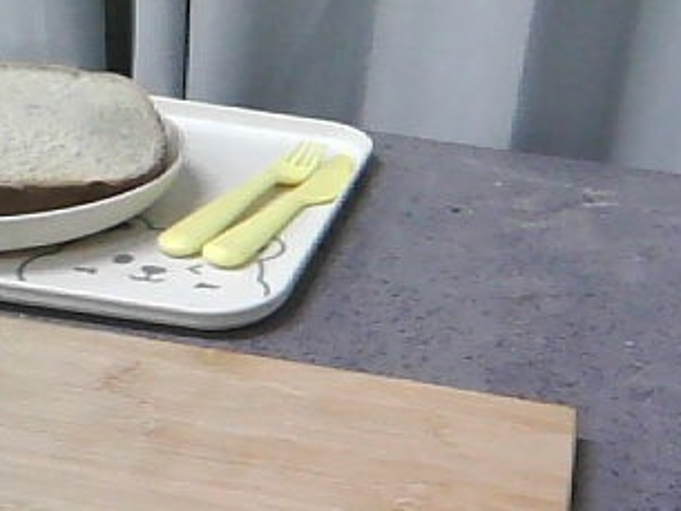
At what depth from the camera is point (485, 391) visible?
0.46 metres

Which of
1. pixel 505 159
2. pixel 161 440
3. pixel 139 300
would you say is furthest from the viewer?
pixel 505 159

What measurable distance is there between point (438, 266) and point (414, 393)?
0.506 feet

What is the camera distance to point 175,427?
39.5cm

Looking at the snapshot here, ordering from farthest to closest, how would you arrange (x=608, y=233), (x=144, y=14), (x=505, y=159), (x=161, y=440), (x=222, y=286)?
(x=144, y=14), (x=505, y=159), (x=608, y=233), (x=222, y=286), (x=161, y=440)

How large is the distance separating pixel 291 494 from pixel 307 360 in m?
0.12

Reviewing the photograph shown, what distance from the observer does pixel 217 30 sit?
2.480 ft

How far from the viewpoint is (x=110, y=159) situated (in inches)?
21.90

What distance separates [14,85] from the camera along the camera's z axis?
584mm

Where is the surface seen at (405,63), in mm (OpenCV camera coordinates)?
(46, -134, 777)

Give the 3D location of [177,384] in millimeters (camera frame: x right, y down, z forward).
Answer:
(-61, 49, 420)

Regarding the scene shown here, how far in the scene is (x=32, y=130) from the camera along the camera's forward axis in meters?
0.56

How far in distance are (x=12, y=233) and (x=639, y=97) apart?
42.5 cm

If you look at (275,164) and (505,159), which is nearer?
(275,164)

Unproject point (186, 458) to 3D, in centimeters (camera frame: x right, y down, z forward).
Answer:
(-5.2, 6.9, 37.9)

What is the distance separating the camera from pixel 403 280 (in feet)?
1.80

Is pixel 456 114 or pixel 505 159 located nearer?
pixel 505 159

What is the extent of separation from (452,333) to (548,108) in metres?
0.30

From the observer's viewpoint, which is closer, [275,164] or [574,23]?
[275,164]

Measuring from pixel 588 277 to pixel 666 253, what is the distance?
0.202ft

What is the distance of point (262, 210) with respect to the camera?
59.4cm

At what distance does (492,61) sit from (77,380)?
412 mm

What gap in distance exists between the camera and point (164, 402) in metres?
0.41
